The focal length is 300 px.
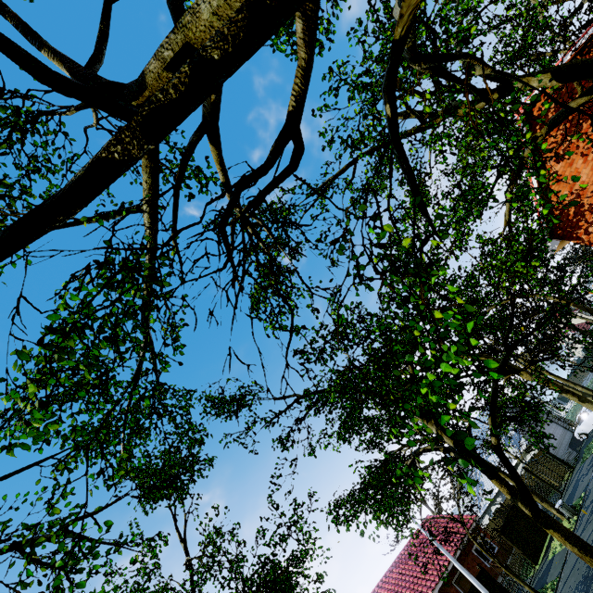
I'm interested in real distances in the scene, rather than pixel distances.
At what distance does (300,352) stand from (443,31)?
8696 millimetres

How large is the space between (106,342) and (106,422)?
5260mm

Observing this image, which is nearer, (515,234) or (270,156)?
(270,156)

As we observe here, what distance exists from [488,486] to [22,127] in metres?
47.9

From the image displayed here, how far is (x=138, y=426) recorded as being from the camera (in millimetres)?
10125

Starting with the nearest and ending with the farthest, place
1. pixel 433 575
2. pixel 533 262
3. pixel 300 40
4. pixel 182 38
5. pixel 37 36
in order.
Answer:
pixel 300 40 → pixel 182 38 → pixel 37 36 → pixel 533 262 → pixel 433 575

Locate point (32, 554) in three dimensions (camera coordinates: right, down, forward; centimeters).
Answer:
(-431, 422, 485)

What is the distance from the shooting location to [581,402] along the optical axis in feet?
54.0

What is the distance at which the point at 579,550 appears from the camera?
8406 mm

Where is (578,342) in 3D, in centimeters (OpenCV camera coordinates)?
(886, 144, 931)

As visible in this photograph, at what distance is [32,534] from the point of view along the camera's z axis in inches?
203

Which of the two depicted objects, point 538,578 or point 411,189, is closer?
point 411,189

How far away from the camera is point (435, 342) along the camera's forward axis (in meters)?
4.17

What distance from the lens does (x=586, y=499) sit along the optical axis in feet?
63.3

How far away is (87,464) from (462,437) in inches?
259

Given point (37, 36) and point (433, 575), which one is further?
point (433, 575)

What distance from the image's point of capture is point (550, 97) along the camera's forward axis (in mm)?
4988

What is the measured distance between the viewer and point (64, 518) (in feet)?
22.6

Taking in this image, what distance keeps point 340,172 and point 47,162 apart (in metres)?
8.57

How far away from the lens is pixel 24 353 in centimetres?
300

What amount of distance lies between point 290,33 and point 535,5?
10207 millimetres

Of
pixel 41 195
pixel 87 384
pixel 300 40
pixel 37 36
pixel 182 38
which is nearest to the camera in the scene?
pixel 300 40

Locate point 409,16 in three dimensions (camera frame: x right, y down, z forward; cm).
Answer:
(100, -249, 264)
